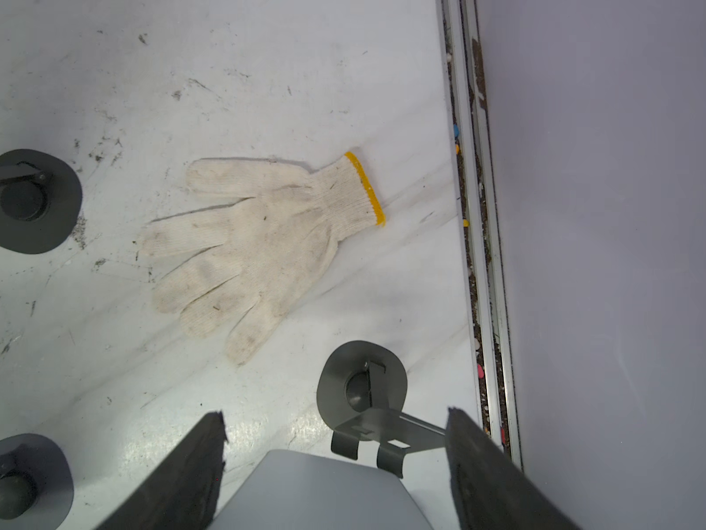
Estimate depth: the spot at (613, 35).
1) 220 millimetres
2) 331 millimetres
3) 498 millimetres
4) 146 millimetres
1)

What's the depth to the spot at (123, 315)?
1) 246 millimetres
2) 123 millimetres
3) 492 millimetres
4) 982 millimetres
1)

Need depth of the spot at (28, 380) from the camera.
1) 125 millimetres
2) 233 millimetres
2)

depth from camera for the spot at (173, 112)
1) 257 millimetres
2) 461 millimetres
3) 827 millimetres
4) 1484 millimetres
1)

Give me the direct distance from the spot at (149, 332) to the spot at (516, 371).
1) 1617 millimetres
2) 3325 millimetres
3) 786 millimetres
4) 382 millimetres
4)

